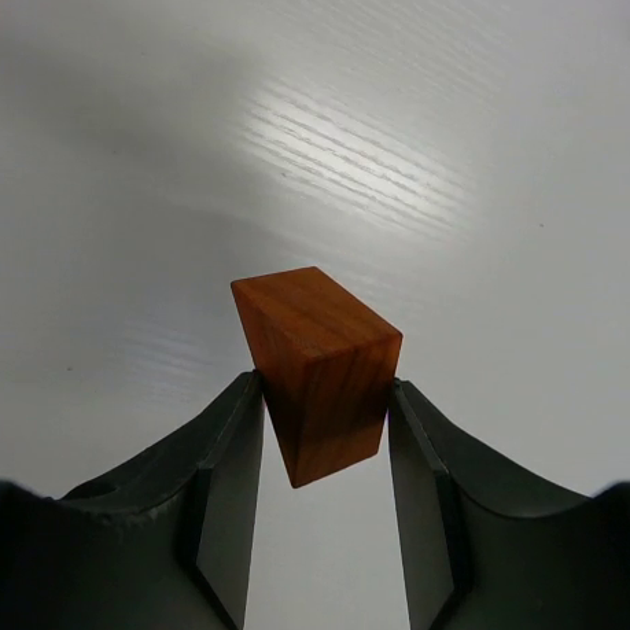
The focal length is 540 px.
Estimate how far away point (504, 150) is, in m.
0.229
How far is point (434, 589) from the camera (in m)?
0.078
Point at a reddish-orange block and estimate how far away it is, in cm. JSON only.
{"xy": [324, 352], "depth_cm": 12.5}
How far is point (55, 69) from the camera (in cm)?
18.6
